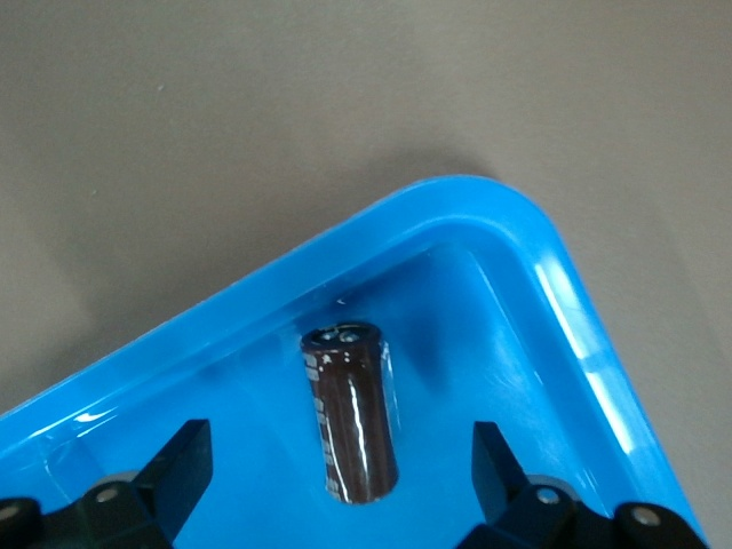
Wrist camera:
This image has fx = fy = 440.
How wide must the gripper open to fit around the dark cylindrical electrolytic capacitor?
23 mm
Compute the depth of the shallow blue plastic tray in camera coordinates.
166 mm
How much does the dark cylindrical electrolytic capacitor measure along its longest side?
66 mm
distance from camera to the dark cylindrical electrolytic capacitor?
149 mm
